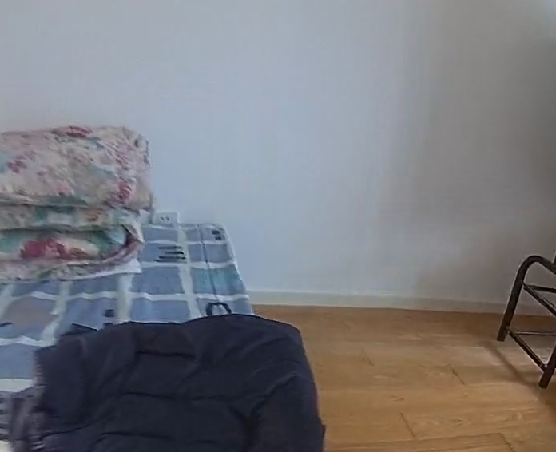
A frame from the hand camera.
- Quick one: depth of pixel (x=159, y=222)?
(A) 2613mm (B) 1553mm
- B
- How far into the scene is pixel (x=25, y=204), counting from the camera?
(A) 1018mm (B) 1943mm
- A
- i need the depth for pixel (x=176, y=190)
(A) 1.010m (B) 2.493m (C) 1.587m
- C
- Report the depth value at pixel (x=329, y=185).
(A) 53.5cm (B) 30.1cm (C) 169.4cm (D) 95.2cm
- C
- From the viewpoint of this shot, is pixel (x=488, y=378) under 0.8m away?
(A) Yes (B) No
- B
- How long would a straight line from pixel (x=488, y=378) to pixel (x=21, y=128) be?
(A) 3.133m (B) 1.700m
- B
